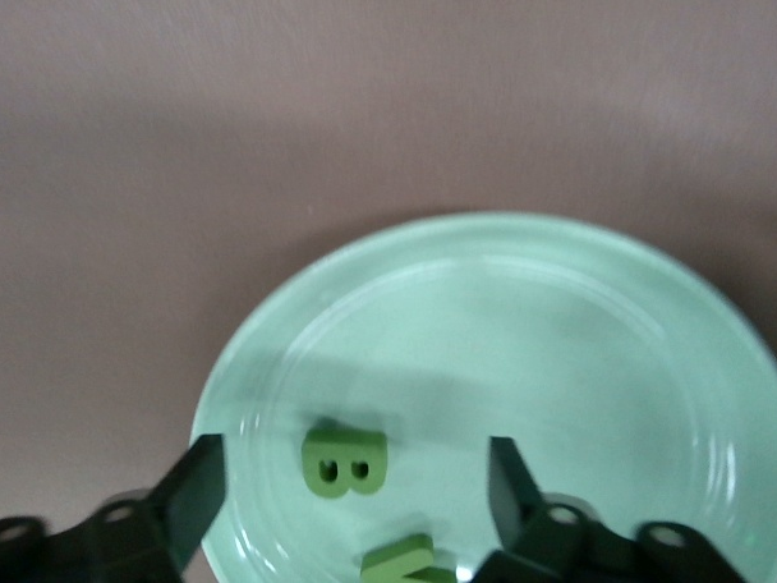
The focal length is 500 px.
(1) Estimate how far from the lens the green plate at 447,333 is. Measure in inches.
Solution: 6.7 inches
(2) In this camera frame, is the green plate at 447,333 above or below where the gripper is pointing, i.e. should it move up or down?
Solution: Up
(3) Please report the left/right offset of the small green letter at 345,460 from the gripper. Measure in inches.
Solution: 0.2 inches left
(4) how far sideways is the green plate at 447,333 from the tool tip
Measure in inches.
Solution: 1.2 inches right
(5) How much reach is still needed along the approach axis to get level with the small green letter at 345,460 (inches)?
Solution: 0.6 inches
